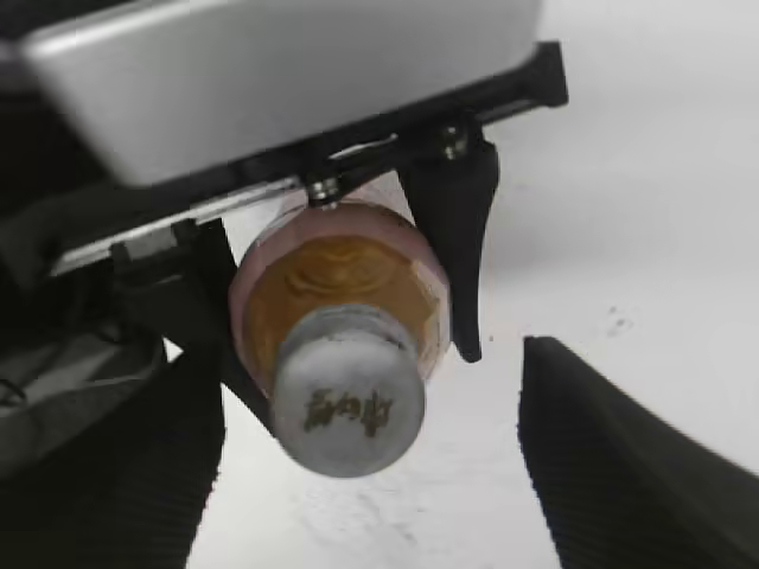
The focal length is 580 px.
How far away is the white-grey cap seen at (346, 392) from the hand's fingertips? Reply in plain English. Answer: Right now, the white-grey cap seen at (346, 392) is 1.8 cm from the gripper tips.
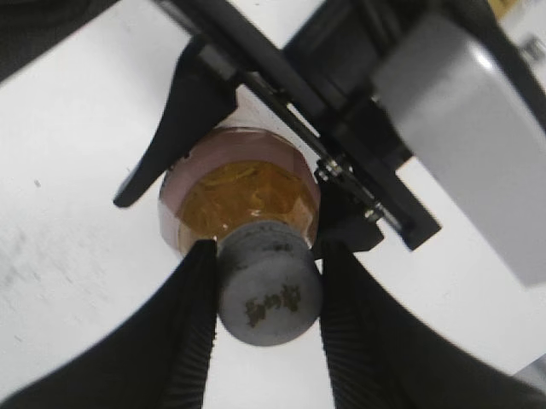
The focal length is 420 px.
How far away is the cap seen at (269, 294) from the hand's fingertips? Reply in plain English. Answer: Right now, the cap seen at (269, 294) is 1.6 cm from the gripper tips.
